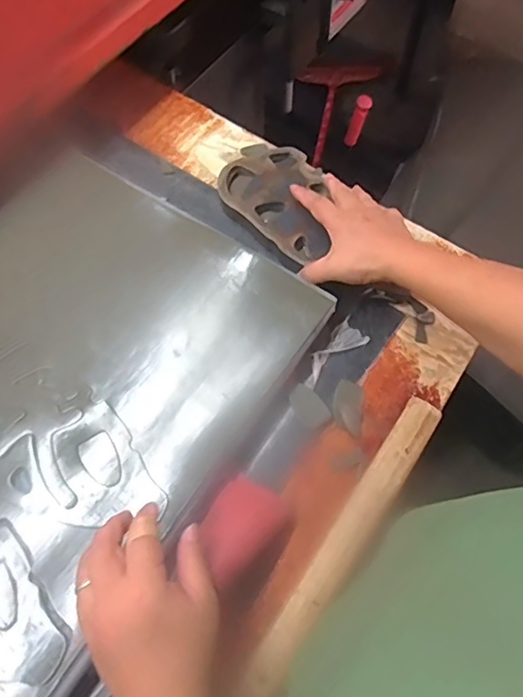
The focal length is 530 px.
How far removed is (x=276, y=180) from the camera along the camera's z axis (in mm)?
600

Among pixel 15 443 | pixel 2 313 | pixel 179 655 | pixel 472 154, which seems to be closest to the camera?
pixel 179 655

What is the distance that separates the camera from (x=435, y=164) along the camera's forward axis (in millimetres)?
1412

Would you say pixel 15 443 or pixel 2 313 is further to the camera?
pixel 2 313

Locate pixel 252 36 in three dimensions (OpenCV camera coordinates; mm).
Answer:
(-13, -481, 817)

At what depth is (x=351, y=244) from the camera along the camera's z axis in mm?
497

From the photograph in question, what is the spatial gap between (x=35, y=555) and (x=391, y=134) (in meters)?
1.927

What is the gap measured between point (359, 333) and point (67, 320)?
285 millimetres

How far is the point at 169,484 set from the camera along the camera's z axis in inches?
17.31

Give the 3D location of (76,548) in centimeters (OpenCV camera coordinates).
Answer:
(-14.4, 15.7, 41.8)

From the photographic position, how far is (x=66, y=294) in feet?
1.702

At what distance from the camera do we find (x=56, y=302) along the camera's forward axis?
20.25 inches

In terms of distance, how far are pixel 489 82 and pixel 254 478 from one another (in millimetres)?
1422

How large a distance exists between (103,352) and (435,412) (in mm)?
311

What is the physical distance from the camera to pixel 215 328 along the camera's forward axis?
1.625 ft

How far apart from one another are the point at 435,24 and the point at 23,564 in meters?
2.151

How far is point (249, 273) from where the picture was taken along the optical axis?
0.521 m

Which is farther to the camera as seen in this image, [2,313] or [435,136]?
[435,136]

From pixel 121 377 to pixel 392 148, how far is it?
1.791 m

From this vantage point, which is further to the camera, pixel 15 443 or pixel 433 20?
pixel 433 20

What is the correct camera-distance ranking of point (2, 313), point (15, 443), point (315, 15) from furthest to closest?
point (315, 15), point (2, 313), point (15, 443)

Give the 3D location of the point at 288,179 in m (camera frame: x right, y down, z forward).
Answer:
(0.030, -0.190, 0.597)
